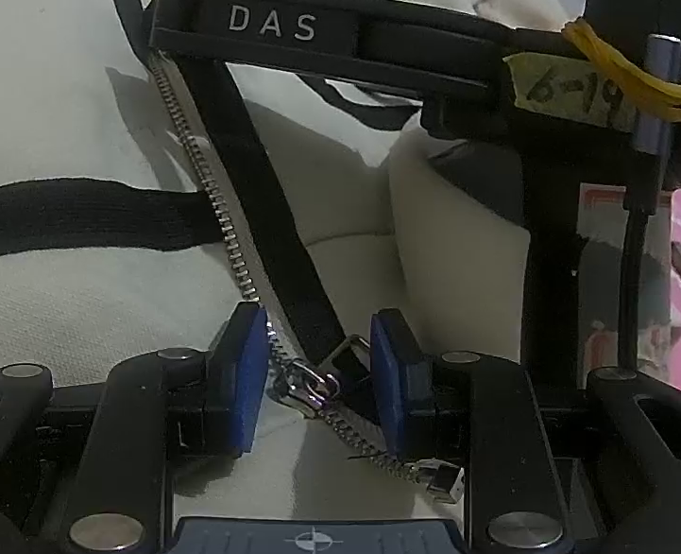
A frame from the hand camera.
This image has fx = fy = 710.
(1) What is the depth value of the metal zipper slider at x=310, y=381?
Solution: 14.9 cm.
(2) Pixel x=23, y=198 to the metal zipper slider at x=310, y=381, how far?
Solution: 6.9 cm.
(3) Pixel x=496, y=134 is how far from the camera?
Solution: 16.4 cm.
